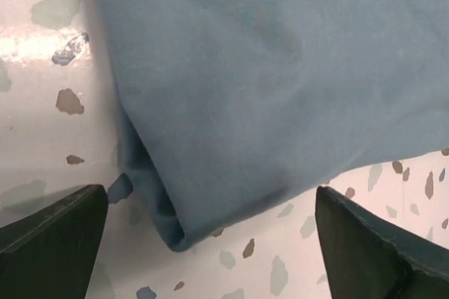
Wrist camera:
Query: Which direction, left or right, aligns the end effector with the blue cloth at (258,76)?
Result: right
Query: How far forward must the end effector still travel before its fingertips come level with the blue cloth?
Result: 5.1 cm
